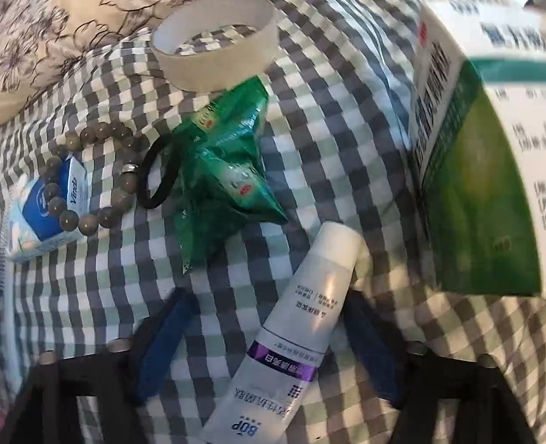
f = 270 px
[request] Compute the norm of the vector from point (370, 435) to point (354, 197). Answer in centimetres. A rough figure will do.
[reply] about 11 centimetres
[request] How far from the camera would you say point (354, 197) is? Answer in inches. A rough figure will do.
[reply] about 5 inches
